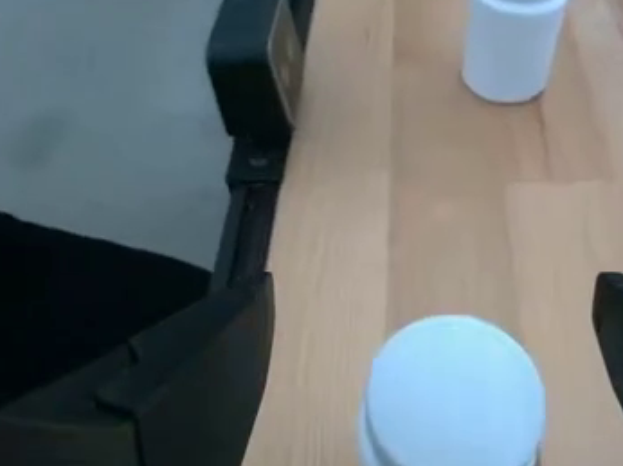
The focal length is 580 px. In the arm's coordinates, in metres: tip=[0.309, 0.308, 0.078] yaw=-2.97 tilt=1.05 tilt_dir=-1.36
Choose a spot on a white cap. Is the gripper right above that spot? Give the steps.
White cap: at (452, 421)
Spot straight below the gripper: (430, 346)
Gap right in the picture ≈ 0.003 m
Gap up in the picture ≈ -0.017 m
Picture right, in the arm's axes = (cos(yaw), sin(yaw)) = (cos(-2.97), sin(-2.97)) = (-0.985, -0.171)
Picture up, in the arm's axes = (-sin(yaw), cos(yaw)) = (0.171, -0.985)
Move = gap right × picture right + gap up × picture up = 0.003 × (-0.985, -0.171) + (-0.017) × (0.171, -0.985) = (-0.006, 0.016) m
Target = tip + move = (0.309, 0.308) + (-0.006, 0.016) = (0.303, 0.324) m
Length of the move = √((-0.006)² + 0.016²) = 0.017 m
Lined up (within 0.02 m)? 0.017 < 0.02, so yes
